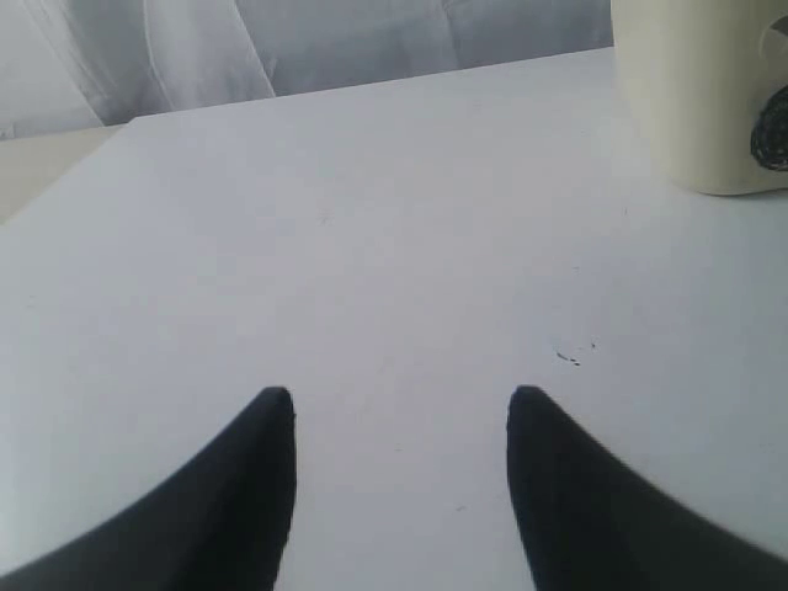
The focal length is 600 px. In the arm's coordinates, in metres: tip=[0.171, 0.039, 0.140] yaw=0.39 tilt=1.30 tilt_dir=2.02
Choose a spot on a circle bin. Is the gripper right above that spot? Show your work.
Circle bin: pixel (702, 100)
Going straight down, the gripper lands: below the picture
Error right in the picture ≈ 0.166 m
Error up in the picture ≈ 0.268 m
Picture right, in the arm's axes = (cos(yaw), sin(yaw)) = (cos(0.39), sin(0.39)) = (0.925, 0.380)
Picture up, in the arm's axes = (-sin(yaw), cos(yaw)) = (-0.380, 0.925)
Move = error right × picture right + error up × picture up = 0.166 × (0.925, 0.380) + 0.268 × (-0.380, 0.925) = (0.052, 0.311) m
Goal = tip + move = (0.171, 0.039) + (0.052, 0.311) = (0.223, 0.350) m
Distance to move = √(0.052² + 0.311²) = 0.315 m
Lined up (within 0.02 m)? 0.315 ≥ 0.02, so no
